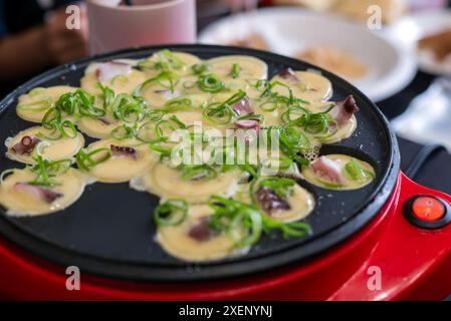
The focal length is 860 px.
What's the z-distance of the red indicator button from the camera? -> The red indicator button sits about 43.5 centimeters away.
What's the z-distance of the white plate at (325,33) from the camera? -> The white plate at (325,33) sits about 83.1 centimeters away.
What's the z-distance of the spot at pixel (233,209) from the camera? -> The spot at pixel (233,209) sits about 40.7 centimeters away.
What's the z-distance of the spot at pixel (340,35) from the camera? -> The spot at pixel (340,35) sits about 82.2 centimeters away.
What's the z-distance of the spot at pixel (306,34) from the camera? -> The spot at pixel (306,34) sits about 83.6 centimeters away.
